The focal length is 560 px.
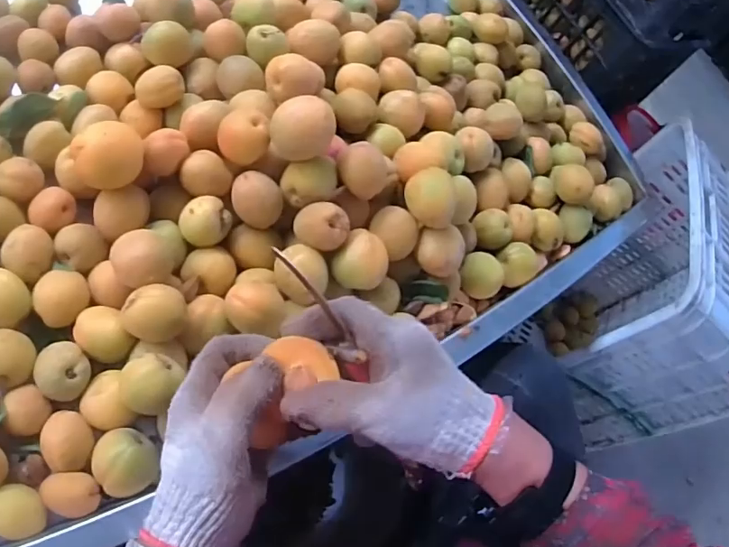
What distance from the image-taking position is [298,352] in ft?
1.035

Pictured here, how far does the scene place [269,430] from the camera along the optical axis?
32.4cm

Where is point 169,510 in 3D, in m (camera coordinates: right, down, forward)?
(-0.102, 0.134, 0.275)

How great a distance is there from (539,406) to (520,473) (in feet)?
0.676

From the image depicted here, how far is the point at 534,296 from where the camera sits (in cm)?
54.0

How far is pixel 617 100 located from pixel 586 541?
822 mm

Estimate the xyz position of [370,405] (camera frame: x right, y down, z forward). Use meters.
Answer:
(0.005, 0.070, 0.293)

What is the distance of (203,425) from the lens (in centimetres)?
28.4

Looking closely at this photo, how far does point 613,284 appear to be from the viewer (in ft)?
3.652

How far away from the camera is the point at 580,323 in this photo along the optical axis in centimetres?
116.9

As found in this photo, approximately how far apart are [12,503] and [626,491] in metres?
0.415

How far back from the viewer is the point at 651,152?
806 mm

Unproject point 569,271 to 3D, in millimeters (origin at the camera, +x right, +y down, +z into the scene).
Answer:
(225, 0, 579)

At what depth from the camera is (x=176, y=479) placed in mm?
278

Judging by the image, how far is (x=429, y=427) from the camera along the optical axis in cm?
29.6
